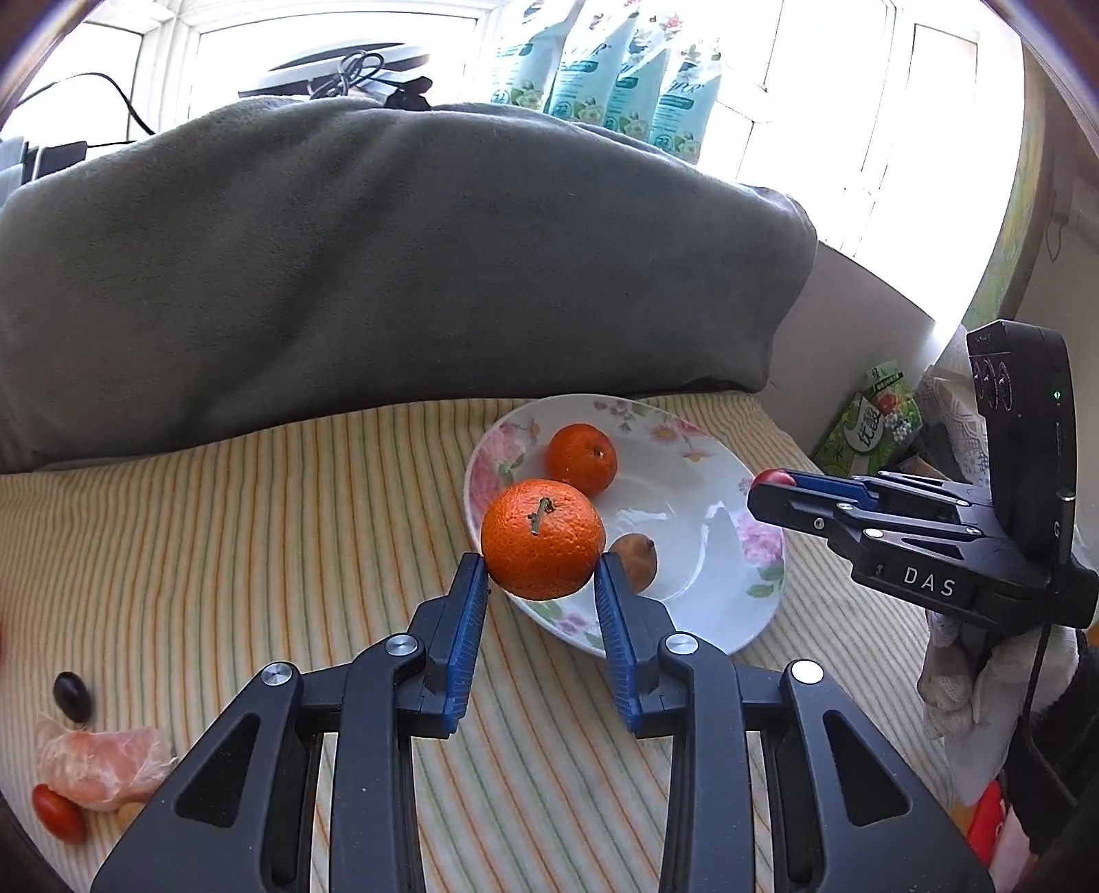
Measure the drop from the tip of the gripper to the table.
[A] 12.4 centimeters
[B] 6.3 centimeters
B
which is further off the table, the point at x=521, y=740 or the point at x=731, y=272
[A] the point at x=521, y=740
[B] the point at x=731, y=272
B
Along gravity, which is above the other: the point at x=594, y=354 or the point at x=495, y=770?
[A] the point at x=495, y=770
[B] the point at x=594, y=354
B
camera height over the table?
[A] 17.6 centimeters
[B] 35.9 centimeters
A
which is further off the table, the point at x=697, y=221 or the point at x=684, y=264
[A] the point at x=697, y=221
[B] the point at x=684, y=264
A
